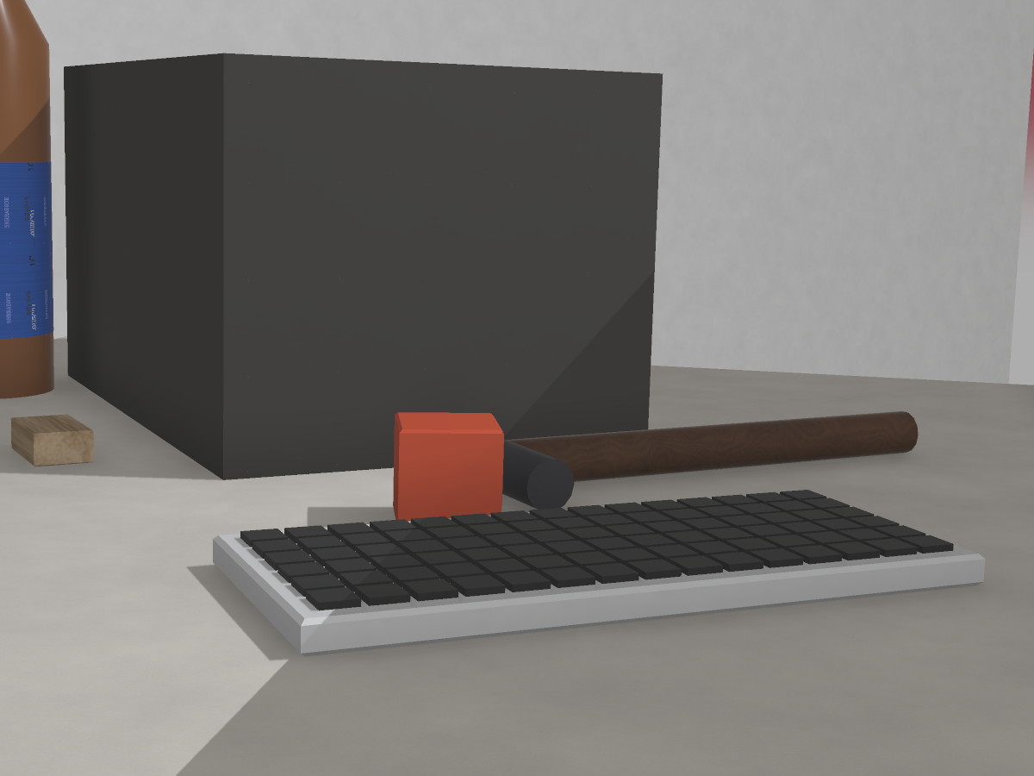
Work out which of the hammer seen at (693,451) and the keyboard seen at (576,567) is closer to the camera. The keyboard
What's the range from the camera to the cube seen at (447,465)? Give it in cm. 77.0 cm
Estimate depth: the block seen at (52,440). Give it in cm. 89.5 cm
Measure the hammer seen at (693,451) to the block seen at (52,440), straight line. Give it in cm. 34.7 cm
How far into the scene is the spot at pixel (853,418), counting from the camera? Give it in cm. 97.3 cm
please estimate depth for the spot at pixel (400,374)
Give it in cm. 91.1 cm
